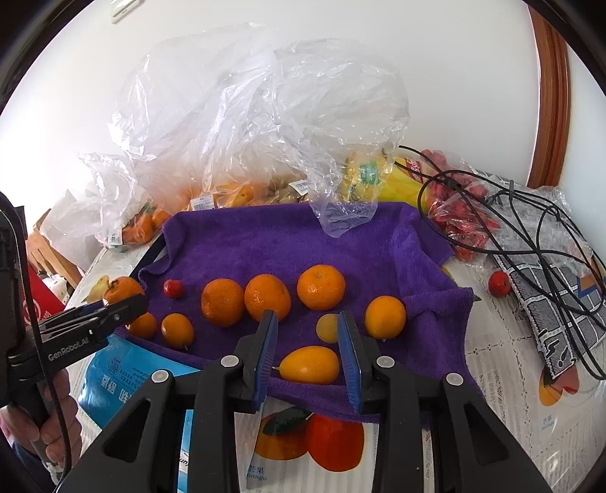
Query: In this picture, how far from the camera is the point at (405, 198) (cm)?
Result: about 26.0 cm
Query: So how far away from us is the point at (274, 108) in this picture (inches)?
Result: about 4.7 in
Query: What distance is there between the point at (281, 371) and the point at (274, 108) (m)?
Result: about 0.174 m
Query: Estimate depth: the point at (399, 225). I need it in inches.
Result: about 9.1 in
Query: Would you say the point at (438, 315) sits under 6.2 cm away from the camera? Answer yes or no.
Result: no
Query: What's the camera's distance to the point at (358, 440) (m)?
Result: about 0.125 m
